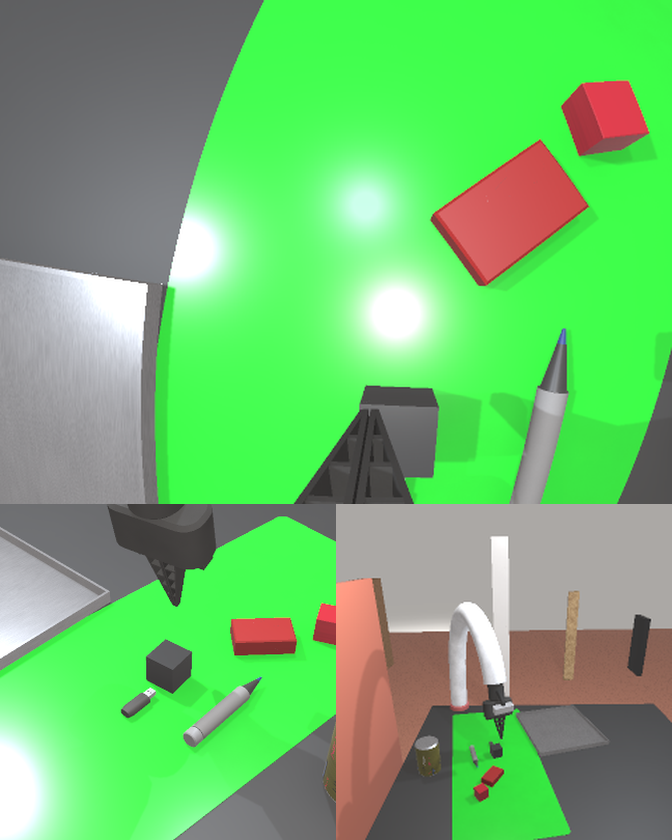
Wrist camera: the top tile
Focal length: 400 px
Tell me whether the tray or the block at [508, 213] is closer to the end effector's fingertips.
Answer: the block
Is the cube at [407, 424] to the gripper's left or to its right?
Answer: right
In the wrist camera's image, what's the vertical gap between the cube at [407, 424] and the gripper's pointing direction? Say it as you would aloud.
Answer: three centimetres down
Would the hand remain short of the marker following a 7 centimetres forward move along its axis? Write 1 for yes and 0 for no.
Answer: 0
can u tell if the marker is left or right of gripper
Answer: right
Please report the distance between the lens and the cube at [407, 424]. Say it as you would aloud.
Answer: seventeen centimetres
